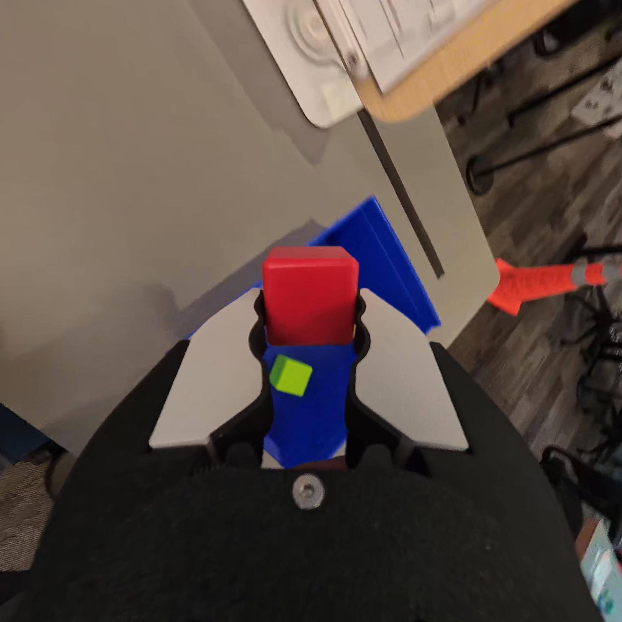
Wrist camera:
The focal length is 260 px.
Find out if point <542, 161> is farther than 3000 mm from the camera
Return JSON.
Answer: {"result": false}
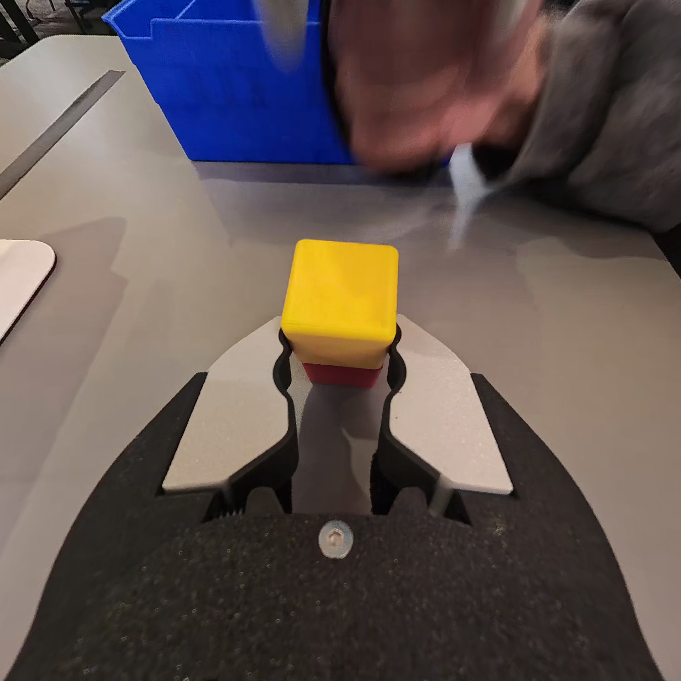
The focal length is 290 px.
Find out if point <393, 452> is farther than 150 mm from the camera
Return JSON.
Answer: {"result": false}
